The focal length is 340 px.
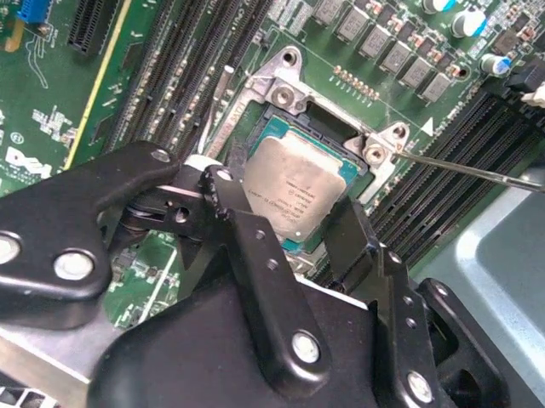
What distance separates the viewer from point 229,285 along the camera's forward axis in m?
0.074

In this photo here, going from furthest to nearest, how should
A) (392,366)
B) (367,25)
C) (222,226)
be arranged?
(367,25) → (222,226) → (392,366)

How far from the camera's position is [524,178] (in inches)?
6.27

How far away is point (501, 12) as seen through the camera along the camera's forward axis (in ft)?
0.413

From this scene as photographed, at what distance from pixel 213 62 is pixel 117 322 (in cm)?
16.0

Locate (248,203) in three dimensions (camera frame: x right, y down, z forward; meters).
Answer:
(-0.007, 0.000, 0.103)

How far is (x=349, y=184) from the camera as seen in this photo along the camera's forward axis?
0.154 m

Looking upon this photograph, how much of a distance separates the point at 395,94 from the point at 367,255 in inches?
2.74

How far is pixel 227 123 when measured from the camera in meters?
0.143

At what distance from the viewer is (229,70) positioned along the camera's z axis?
0.437ft

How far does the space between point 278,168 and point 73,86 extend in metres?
0.091

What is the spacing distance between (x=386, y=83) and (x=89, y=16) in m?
0.113

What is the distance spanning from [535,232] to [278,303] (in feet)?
0.454

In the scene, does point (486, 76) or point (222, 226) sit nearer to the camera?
point (222, 226)

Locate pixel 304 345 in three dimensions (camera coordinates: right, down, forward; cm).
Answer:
(0.6, 2.6, 6.1)

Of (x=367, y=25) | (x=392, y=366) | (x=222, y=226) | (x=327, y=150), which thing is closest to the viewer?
(x=392, y=366)

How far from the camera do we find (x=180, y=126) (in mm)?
142

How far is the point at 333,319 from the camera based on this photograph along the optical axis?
0.264 feet

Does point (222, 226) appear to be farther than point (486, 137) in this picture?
No

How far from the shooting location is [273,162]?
0.145m

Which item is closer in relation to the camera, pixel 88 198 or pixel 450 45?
pixel 88 198

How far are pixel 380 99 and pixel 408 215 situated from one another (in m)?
0.060

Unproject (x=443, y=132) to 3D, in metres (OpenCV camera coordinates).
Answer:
(0.076, -0.031, 0.148)
